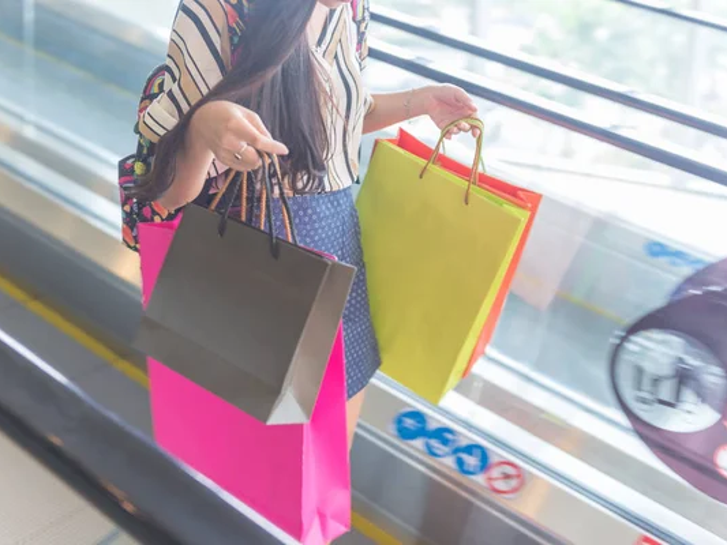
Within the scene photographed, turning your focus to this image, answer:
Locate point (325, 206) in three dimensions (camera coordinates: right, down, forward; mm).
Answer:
(-65, -112, 1241)

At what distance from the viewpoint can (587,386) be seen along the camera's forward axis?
174 cm

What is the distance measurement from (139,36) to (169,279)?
8.94 feet

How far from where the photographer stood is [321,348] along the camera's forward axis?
1.05 m

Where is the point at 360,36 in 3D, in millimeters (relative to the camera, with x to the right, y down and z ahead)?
(-5, -412, 1278)

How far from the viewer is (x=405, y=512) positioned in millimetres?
1951

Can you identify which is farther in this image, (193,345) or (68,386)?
(68,386)

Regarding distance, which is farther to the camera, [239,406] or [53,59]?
[53,59]

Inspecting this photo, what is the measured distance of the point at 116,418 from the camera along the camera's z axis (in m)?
2.14

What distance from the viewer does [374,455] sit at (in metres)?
1.95

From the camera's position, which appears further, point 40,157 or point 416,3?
point 416,3

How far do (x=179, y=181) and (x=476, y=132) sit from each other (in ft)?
1.71

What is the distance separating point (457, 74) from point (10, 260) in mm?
1964

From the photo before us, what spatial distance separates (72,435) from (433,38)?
144 cm

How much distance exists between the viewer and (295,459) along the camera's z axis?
3.97ft

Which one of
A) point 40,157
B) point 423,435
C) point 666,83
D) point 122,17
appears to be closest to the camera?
point 423,435

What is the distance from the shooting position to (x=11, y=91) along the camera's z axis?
11.3ft

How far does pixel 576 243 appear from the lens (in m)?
1.69

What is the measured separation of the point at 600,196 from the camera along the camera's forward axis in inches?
67.5

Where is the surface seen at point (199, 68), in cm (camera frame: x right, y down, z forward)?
(-23, -29, 104)

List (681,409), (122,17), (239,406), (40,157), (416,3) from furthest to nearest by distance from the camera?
1. (416,3)
2. (122,17)
3. (40,157)
4. (681,409)
5. (239,406)

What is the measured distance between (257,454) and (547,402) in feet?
2.75

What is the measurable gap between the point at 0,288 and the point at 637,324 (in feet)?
7.22
